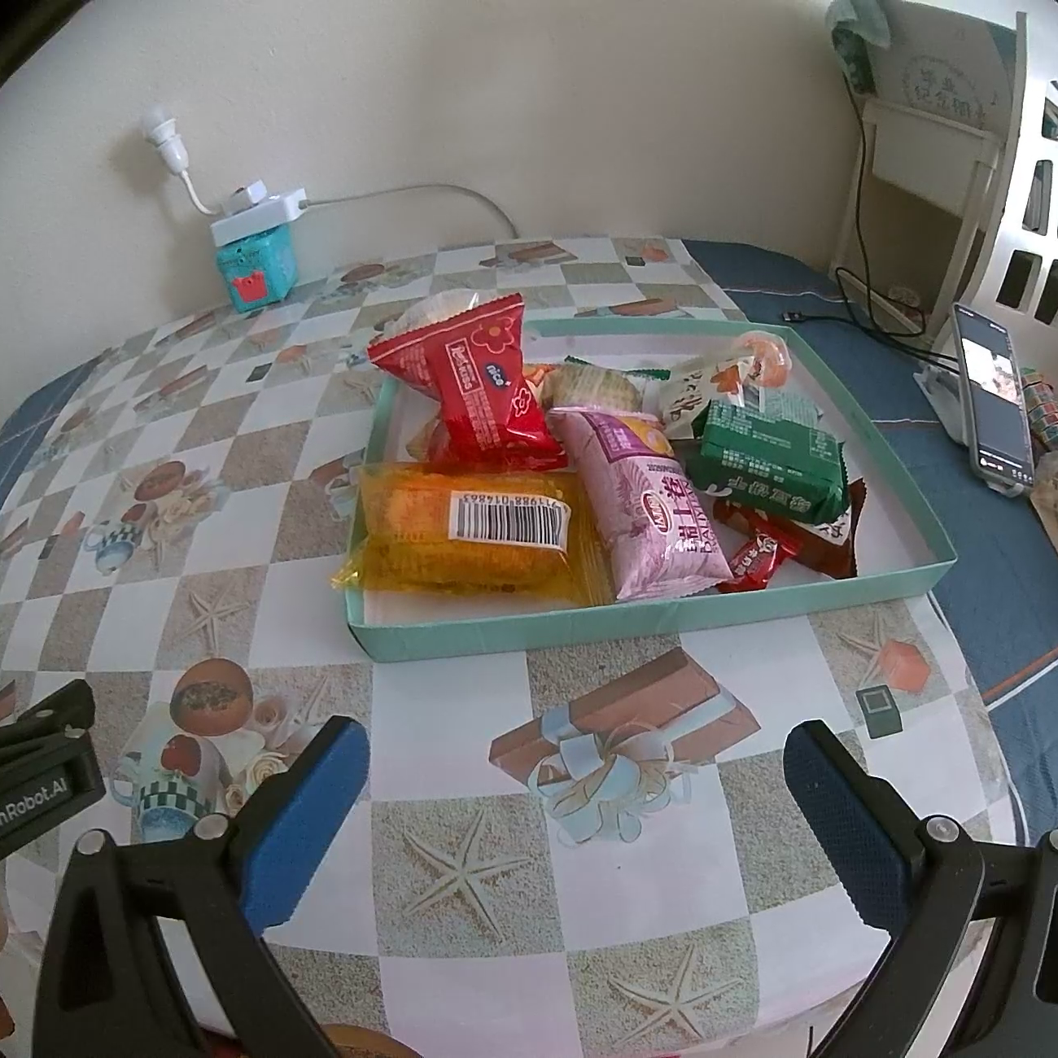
Can you estimate how far the tray located at (904, 548) is from the pink packet located at (665, 553)?
(A) 35.0 centimeters
(B) 159.1 centimeters
(C) 16.4 centimeters
(D) 74.6 centimeters

(C) 16.4 centimeters

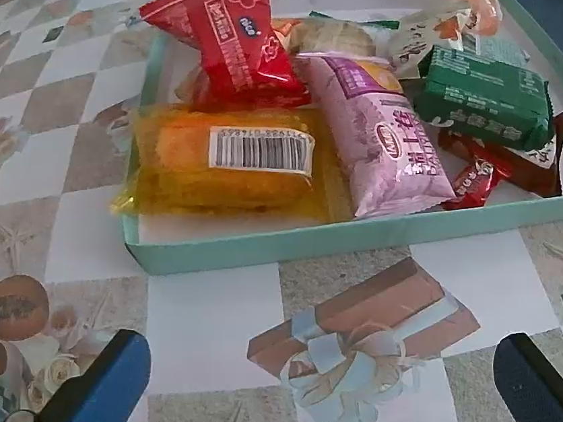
Can you estimate how far the pink packet located at (391, 164) is from the green packet located at (470, 94)?
(A) 5.9 centimeters
(B) 12.6 centimeters

(A) 5.9 centimeters

